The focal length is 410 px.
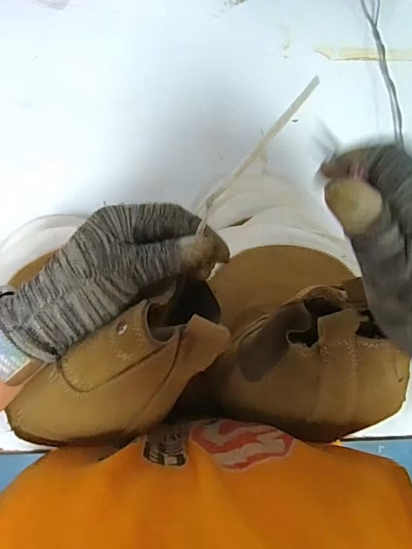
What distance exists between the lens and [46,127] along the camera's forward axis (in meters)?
0.576

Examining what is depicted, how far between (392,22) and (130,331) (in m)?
0.679

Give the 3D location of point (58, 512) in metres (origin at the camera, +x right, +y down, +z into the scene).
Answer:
(-0.083, 0.131, 0.241)

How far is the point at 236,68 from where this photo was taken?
619mm

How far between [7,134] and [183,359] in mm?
483

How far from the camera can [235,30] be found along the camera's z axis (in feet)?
2.039

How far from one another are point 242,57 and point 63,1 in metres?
0.288

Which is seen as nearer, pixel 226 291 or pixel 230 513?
pixel 230 513

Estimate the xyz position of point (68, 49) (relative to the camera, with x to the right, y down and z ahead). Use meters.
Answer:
(-0.208, -0.340, 0.578)

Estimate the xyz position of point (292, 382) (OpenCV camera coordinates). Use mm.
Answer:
(60, 73, 305)

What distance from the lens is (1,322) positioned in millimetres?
249

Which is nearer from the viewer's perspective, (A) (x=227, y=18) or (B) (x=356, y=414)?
(B) (x=356, y=414)

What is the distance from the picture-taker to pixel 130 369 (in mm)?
257

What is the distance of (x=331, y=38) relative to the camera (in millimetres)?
629

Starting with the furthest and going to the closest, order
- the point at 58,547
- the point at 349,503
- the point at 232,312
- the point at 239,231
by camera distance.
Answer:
the point at 239,231 > the point at 232,312 > the point at 349,503 > the point at 58,547

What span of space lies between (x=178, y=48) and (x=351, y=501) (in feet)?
2.008

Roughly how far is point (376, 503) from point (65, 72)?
2.023ft

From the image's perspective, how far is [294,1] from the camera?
2.029 ft

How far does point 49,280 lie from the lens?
255mm

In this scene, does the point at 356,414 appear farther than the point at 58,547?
Yes

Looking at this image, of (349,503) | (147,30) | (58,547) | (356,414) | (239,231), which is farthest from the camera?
(147,30)

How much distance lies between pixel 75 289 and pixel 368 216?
16.8 centimetres

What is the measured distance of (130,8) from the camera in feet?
1.948
